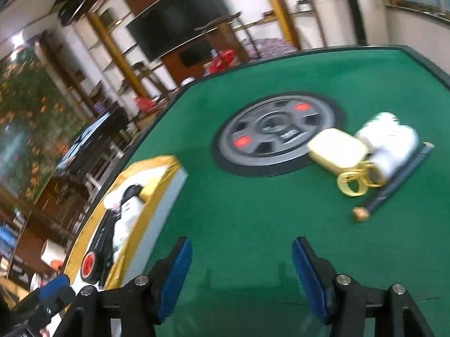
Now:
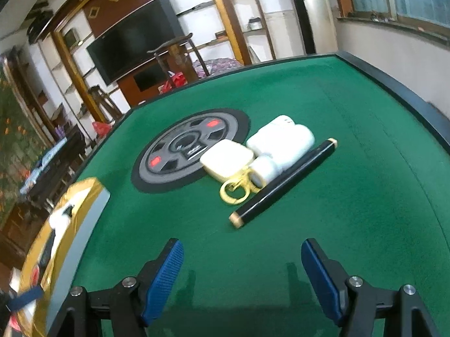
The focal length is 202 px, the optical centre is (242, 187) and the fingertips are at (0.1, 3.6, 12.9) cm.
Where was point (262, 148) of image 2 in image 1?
[374, 144]
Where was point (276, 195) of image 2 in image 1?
[392, 192]
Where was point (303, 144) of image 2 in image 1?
[411, 145]
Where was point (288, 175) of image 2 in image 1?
[399, 174]
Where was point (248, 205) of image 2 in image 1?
[369, 200]
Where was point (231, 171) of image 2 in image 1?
[349, 164]
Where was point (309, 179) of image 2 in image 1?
[413, 179]
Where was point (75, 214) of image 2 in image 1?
[150, 194]
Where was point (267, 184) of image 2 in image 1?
[385, 181]
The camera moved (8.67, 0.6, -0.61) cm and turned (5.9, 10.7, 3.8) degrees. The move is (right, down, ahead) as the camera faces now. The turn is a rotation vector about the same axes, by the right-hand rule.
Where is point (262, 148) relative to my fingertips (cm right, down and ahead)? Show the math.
Match in image 1: (374, 144)
Lens distortion: too large to triangulate
Depth by eye ≈ 22.5 cm
Right of the camera = (x - centre x) · depth / focal length = (262 - 242) · 22.5 / 202 = 2.2 cm
Down from the camera = (y - centre y) · depth / focal length = (148 - 187) · 22.5 / 202 = -4.3 cm
From the fingertips = (right, down, depth) - fingertips = (2.2, -4.3, 22.5) - (0.1, 3.6, 12.9) = (2.1, -7.9, 9.6) cm
Is that point where the fingertips would close? no
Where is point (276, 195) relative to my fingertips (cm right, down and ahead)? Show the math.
Match in image 1: (392, 192)
Lens distortion: too large to triangulate
Depth by eye ≈ 19.1 cm
Right of the camera = (x - centre x) · depth / focal length = (276 - 242) · 19.1 / 202 = 3.2 cm
Down from the camera = (y - centre y) · depth / focal length = (195 - 187) · 19.1 / 202 = 0.8 cm
From the fingertips = (right, down, depth) - fingertips = (3.2, 0.8, 19.1) - (0.1, 3.6, 12.9) = (3.1, -2.8, 6.2) cm
Is that point where the fingertips would close? no
